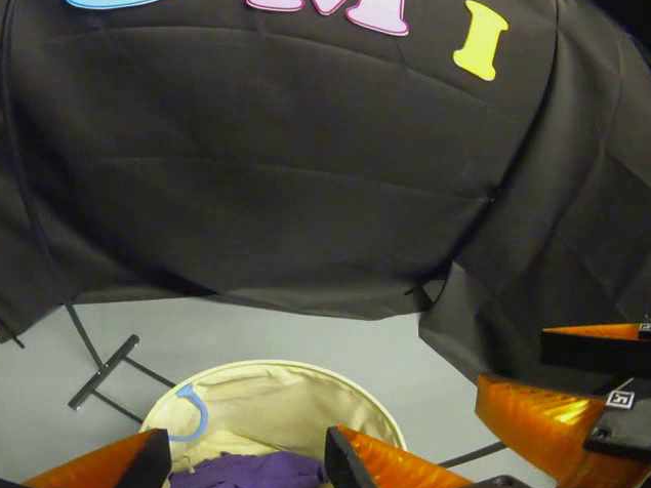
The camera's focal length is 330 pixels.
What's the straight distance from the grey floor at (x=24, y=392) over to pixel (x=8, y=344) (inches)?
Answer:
8.6 inches
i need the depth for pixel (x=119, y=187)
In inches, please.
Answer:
24.0 inches
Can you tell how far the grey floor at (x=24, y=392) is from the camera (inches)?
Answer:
21.6 inches
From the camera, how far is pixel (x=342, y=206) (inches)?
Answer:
31.9 inches
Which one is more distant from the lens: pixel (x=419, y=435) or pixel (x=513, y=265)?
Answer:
pixel (x=513, y=265)
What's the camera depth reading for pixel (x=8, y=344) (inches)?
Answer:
25.0 inches
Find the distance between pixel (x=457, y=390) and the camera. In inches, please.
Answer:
38.5 inches
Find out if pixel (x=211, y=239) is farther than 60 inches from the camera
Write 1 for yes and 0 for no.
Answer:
0
